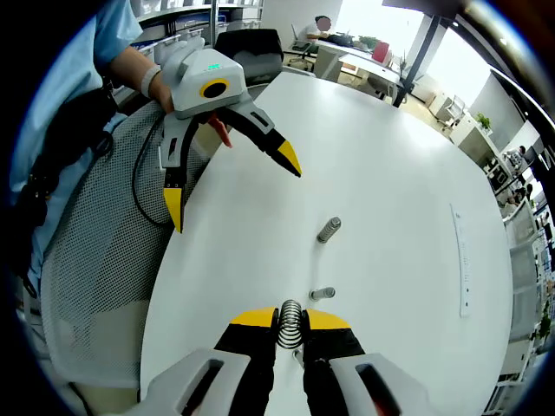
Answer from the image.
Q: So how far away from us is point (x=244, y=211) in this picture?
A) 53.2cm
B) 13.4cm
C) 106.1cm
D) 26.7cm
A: D
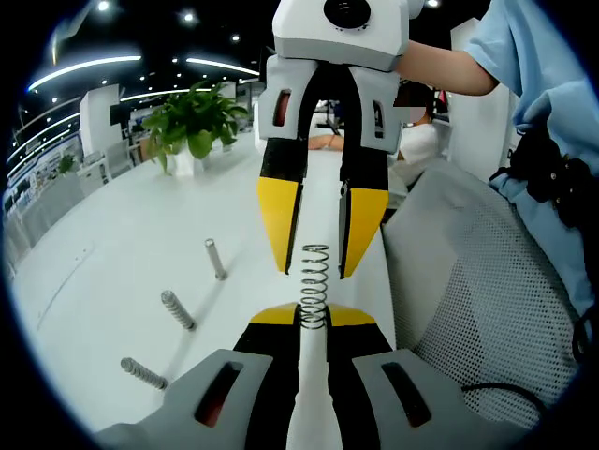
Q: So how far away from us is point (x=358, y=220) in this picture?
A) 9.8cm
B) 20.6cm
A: A
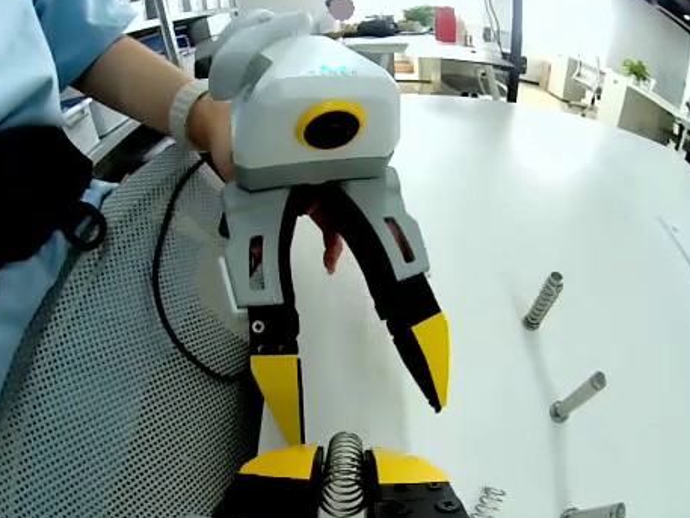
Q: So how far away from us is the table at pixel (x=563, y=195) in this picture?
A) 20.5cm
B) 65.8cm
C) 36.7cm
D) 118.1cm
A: C
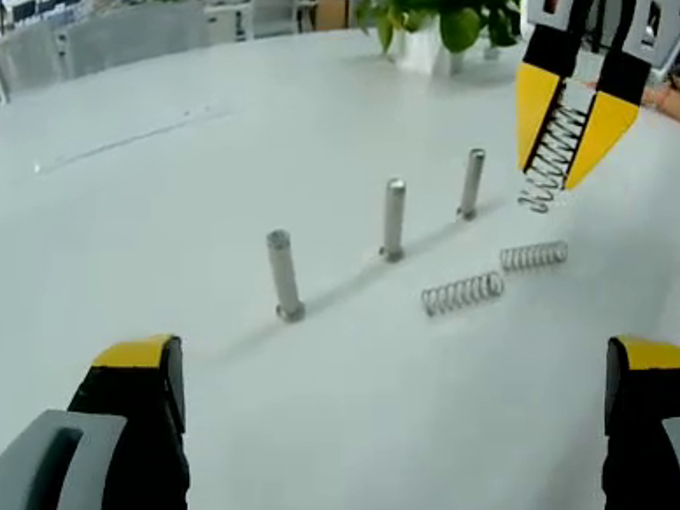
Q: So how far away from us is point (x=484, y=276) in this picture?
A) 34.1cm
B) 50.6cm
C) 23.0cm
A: C
